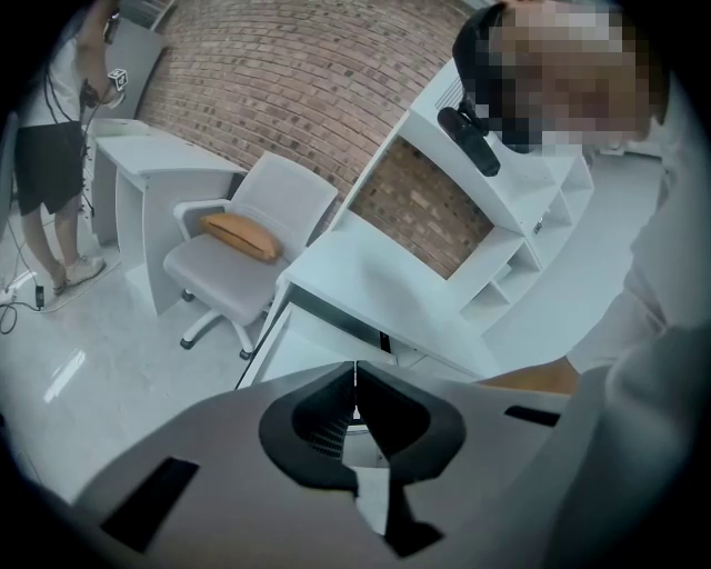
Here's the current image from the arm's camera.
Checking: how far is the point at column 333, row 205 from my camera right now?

about 83.4 centimetres

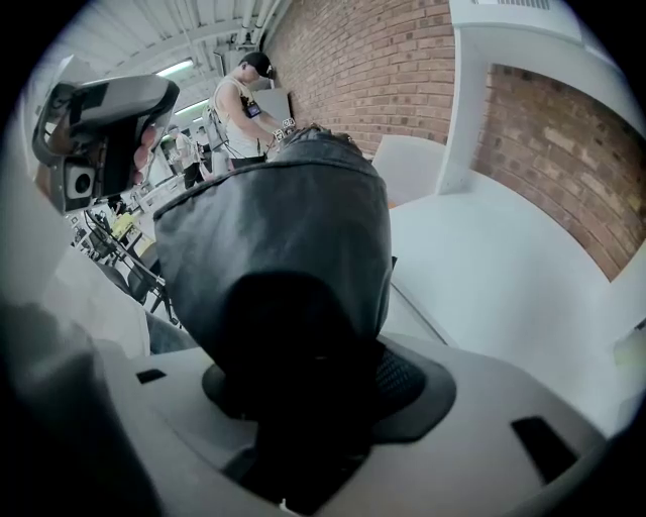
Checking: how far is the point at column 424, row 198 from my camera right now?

about 39.2 centimetres

